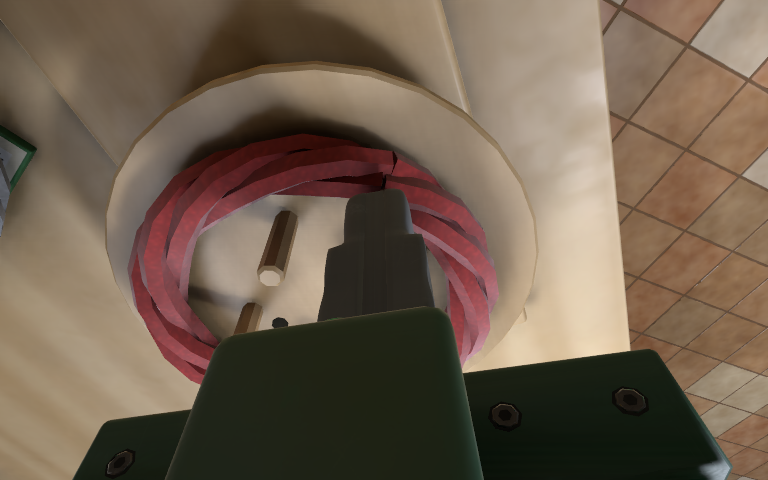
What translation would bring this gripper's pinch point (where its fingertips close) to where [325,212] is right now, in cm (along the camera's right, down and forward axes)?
(-2.4, -0.6, 3.0)

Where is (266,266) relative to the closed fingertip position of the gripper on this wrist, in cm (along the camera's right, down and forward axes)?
(-4.1, 1.5, -0.3)

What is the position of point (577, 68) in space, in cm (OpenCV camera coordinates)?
(9.7, -8.6, 22.1)

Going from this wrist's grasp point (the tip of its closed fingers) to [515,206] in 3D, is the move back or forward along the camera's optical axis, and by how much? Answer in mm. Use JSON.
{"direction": "forward", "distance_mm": 31}

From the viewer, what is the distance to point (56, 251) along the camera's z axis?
0.909 ft

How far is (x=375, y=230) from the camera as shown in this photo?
13.0cm

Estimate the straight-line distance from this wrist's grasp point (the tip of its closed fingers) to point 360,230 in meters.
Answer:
0.028

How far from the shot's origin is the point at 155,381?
350 mm

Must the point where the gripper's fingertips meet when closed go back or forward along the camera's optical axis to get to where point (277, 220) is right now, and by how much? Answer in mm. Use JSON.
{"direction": "forward", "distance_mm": 22}

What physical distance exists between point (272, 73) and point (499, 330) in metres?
0.164

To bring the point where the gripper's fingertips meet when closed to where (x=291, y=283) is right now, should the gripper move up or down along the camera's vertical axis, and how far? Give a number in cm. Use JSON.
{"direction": "down", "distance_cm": 2.6}

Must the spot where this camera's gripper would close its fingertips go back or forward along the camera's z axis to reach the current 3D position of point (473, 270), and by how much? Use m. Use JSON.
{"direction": "forward", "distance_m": 0.023}

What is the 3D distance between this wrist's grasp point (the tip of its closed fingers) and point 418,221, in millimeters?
16

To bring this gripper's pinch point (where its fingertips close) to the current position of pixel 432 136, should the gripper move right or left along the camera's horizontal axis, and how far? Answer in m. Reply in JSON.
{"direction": "right", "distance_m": 0.019}

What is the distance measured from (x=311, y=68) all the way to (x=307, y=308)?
0.115 metres

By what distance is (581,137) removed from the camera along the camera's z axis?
0.242 meters

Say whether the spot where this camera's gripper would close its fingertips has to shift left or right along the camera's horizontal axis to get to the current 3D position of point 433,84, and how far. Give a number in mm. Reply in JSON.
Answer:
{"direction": "right", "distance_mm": 24}

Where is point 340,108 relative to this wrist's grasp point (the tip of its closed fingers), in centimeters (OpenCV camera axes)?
(-1.5, -4.3, 0.5)

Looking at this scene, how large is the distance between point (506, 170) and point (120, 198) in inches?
6.24

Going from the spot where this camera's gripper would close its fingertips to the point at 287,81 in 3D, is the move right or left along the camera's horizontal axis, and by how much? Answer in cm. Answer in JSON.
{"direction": "left", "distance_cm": 3.4}
